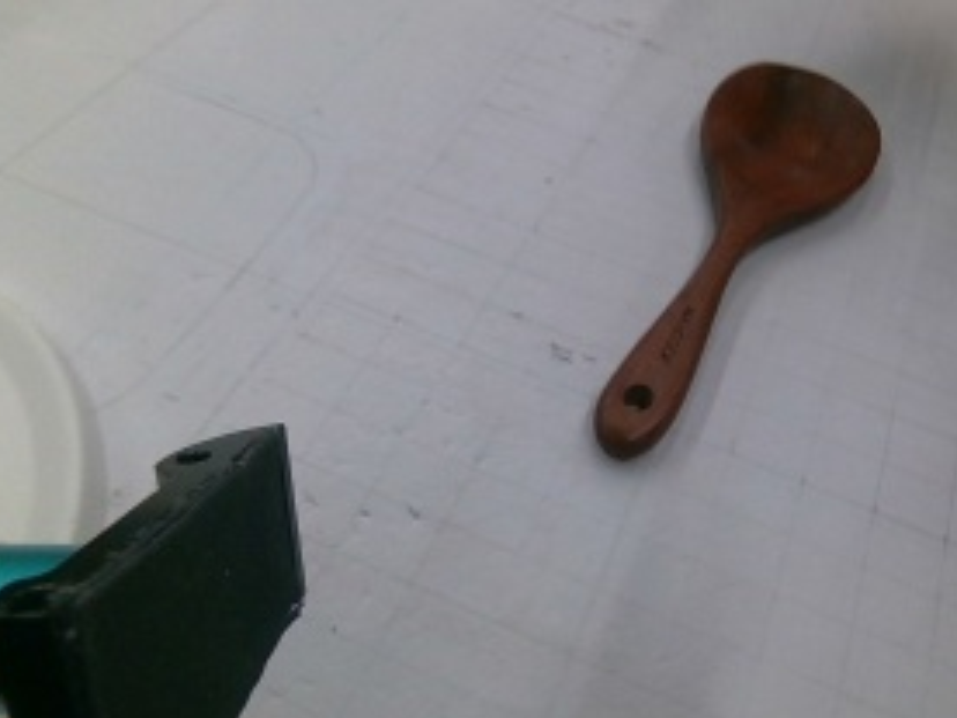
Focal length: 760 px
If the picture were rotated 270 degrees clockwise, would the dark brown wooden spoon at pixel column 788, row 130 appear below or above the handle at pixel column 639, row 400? Above
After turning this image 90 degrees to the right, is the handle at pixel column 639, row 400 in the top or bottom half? Bottom
